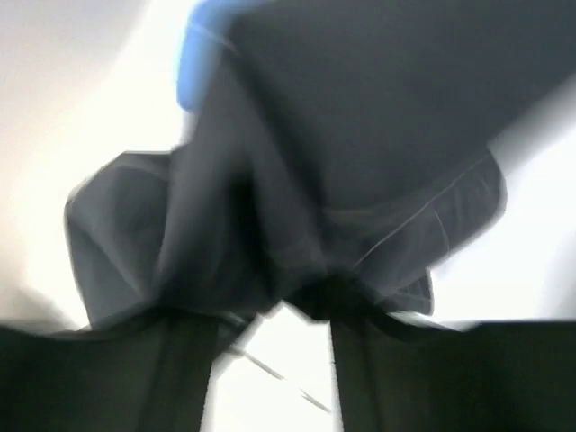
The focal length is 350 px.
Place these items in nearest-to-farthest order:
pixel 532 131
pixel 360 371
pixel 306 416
1. pixel 360 371
2. pixel 532 131
3. pixel 306 416

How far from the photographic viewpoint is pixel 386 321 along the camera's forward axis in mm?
79

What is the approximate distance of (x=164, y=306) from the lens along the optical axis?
90 millimetres

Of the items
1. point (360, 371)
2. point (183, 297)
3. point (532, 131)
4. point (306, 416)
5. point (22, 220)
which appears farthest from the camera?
point (22, 220)

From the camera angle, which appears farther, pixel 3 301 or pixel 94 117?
pixel 3 301

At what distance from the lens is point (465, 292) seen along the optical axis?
0.395 metres

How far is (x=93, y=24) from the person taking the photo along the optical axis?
511mm

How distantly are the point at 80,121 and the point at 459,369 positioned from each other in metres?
0.615

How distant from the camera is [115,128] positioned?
0.514 metres

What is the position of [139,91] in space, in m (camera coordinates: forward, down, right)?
(0.504, -0.184, -0.212)

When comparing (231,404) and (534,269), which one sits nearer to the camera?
(534,269)

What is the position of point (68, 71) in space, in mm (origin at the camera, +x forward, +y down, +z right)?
(514, -217, -322)

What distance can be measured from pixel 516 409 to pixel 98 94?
24.08 inches

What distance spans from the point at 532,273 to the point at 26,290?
70.2cm

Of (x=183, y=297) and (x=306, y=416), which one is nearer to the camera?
(x=183, y=297)

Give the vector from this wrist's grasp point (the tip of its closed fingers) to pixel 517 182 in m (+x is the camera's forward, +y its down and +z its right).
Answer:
(0.231, -0.057, 0.256)

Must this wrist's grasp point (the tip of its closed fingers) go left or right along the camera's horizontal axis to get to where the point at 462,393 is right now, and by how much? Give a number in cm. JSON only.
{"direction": "right", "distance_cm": 2.5}

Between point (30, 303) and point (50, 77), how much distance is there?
346 mm

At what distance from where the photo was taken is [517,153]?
0.374 m

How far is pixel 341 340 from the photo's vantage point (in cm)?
10.0

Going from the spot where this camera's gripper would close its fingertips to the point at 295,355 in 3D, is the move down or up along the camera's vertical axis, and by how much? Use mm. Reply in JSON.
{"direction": "down", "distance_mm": 154}

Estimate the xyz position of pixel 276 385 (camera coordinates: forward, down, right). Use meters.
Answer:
(0.449, 0.212, -0.014)

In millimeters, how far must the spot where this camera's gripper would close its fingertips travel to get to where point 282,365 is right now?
343

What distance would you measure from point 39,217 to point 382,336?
2.069 feet

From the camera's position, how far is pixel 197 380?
0.340 ft

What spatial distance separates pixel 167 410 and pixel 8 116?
55.3cm

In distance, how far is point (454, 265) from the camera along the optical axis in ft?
1.303
